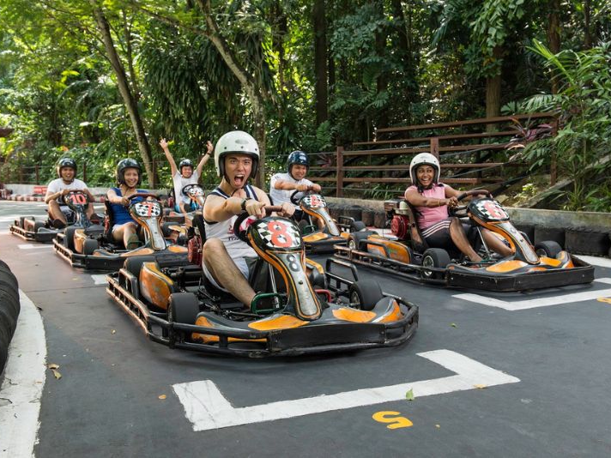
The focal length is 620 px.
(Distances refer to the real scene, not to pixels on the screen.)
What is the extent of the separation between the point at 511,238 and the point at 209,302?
9.21ft

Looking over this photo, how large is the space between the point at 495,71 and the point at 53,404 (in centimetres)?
1195

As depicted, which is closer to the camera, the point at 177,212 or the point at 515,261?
the point at 515,261

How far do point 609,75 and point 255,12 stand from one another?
7.96 m

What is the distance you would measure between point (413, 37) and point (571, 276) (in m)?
12.4

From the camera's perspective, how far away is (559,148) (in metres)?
8.48

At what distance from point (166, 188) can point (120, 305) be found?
16.1 metres

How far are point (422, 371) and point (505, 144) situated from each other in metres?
8.26

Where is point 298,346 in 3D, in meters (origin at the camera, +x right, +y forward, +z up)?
(-0.04, 3.49, -0.66)

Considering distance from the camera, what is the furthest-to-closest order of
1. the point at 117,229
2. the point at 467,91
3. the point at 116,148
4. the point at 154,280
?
the point at 116,148 → the point at 467,91 → the point at 117,229 → the point at 154,280

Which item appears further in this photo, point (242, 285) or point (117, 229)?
point (117, 229)

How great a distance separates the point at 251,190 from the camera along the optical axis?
15.0ft

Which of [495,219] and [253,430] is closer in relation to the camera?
[253,430]

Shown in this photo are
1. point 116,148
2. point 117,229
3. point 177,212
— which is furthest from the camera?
point 116,148

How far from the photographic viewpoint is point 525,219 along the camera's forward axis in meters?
8.72

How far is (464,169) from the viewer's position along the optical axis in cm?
1351

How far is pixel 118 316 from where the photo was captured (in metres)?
4.82

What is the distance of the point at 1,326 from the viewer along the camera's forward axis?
3.55m

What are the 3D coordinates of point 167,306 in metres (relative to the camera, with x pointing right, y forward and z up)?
(-0.93, 4.20, -0.52)

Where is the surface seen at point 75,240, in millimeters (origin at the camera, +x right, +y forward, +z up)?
(-2876, 7793, -145)

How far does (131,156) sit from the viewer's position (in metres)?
23.1

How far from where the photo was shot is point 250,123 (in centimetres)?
1746

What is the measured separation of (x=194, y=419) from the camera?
276 cm
